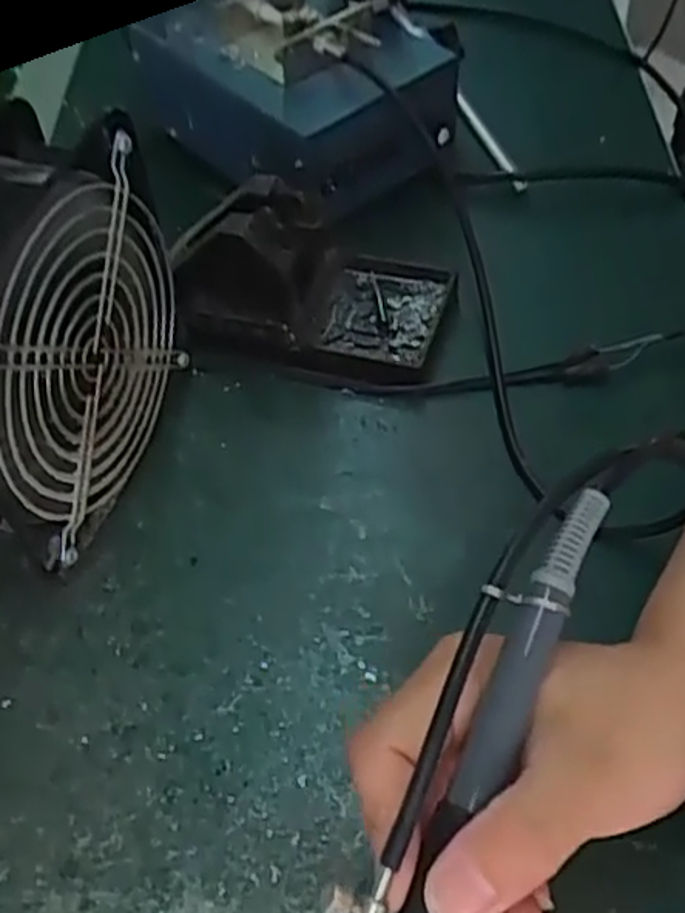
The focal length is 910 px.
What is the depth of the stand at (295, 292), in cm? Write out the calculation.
Edge pixels: (173, 244), (445, 313)
Physical size ≈ 14.1 cm
Apparent size = √((445 − 173)² + (313 − 244)²) = 281 px
Depth = focal length × physical size ÷ apparent size = 910 × 14.1 ÷ 281 = 45.7 cm
